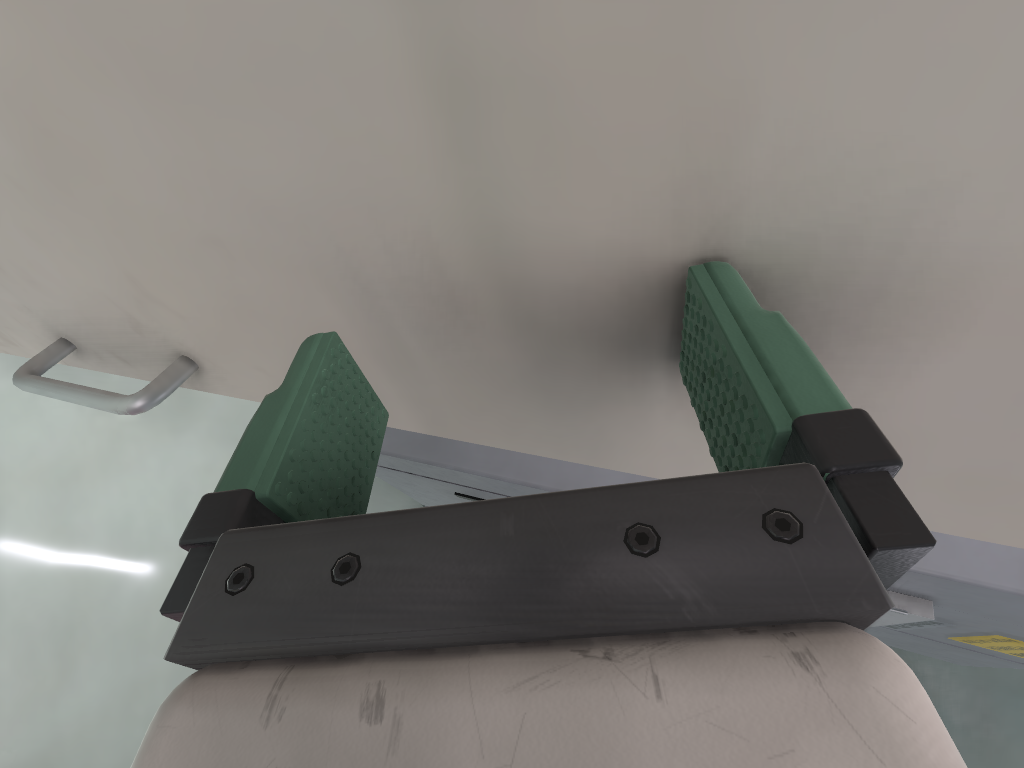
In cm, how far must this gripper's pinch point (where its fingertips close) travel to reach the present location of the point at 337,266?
7.9

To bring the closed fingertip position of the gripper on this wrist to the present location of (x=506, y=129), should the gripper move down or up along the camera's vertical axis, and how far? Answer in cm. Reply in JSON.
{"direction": "up", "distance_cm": 5.0}

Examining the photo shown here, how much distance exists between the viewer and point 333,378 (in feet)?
0.392

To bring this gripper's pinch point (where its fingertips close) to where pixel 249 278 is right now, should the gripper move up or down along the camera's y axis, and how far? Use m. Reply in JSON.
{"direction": "up", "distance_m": 0.035}

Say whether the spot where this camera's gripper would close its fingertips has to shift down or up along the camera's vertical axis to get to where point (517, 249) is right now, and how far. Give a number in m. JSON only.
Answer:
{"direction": "up", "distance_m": 0.029}

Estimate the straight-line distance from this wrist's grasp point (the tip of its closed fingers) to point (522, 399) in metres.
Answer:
0.055

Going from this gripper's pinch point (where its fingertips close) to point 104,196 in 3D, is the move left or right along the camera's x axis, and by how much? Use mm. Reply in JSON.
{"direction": "left", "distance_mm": 166}

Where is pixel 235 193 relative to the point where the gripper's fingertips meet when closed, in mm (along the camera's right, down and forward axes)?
(-96, -56, 21)

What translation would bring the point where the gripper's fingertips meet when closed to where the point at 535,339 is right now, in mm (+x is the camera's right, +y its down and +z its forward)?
(7, -6, 24)

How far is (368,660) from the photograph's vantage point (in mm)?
58

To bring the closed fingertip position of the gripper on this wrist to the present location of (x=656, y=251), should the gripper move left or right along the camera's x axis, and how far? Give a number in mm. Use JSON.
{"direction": "right", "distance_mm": 36}

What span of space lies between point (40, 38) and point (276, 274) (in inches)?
3.45

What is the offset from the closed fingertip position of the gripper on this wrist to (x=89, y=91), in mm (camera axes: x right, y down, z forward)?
(-135, -83, 10)

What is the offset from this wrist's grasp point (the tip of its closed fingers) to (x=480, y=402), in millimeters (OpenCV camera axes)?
(-15, 18, 65)

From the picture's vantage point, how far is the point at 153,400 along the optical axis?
0.841 feet

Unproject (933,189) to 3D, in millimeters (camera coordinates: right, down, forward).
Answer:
(81, -37, 86)

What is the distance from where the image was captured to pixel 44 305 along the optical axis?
290 millimetres

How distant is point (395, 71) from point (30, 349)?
0.470m

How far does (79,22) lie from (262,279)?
85 mm

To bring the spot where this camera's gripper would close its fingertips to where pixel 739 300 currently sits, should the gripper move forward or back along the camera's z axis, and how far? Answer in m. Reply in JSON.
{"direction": "back", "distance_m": 0.034}
